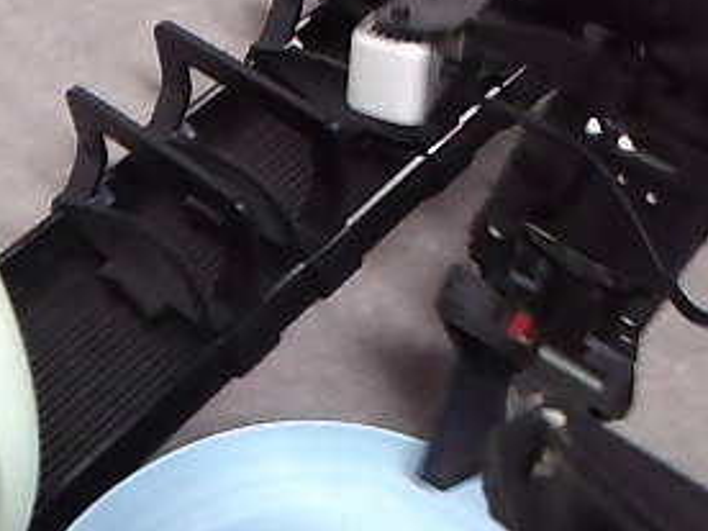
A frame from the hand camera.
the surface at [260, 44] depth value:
53.3 cm
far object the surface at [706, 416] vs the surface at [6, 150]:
The surface at [6, 150]
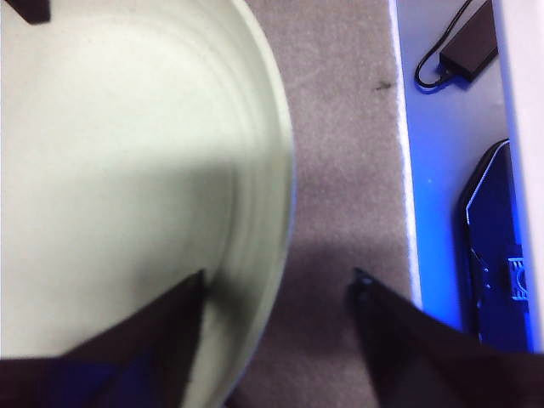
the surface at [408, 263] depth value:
19.7 cm
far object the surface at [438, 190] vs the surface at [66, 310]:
The surface at [438, 190]
